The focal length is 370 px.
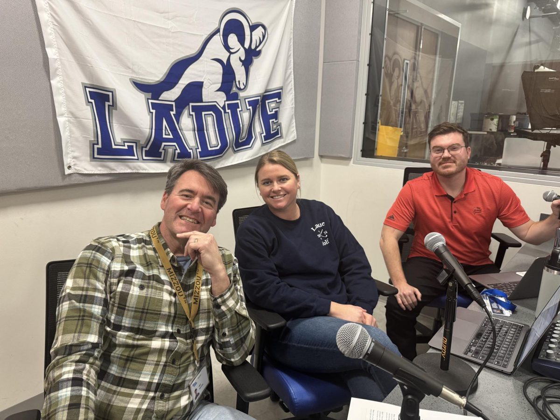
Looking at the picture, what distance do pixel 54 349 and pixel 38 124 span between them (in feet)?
3.75

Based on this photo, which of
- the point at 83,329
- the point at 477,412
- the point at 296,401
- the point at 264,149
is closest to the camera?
the point at 477,412

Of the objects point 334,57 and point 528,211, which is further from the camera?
point 334,57

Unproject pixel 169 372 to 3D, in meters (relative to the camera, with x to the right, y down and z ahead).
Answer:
(-0.34, 0.50, 1.13)

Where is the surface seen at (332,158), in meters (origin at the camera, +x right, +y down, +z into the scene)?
(0.48, -0.47, 3.38)

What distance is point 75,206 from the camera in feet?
6.23

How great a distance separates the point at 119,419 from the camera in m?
1.07

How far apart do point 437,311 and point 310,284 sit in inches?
46.2

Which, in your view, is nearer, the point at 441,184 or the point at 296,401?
the point at 296,401

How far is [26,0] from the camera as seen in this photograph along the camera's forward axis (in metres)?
1.57

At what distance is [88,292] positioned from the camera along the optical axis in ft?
3.51

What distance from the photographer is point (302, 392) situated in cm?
127

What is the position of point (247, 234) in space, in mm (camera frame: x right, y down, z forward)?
(-141, 108, 1589)

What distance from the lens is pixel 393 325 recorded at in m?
1.92

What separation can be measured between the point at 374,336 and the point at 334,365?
0.18 metres

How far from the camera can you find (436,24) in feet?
9.34

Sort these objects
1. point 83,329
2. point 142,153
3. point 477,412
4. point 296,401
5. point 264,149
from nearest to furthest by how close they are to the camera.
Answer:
1. point 477,412
2. point 83,329
3. point 296,401
4. point 142,153
5. point 264,149

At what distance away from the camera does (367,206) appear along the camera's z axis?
10.4 ft

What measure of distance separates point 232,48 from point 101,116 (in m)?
1.01

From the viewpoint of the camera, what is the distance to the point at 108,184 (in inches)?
79.7

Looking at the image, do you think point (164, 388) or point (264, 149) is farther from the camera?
point (264, 149)

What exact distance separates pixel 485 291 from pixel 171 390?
1191 millimetres

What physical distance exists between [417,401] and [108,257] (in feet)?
3.08
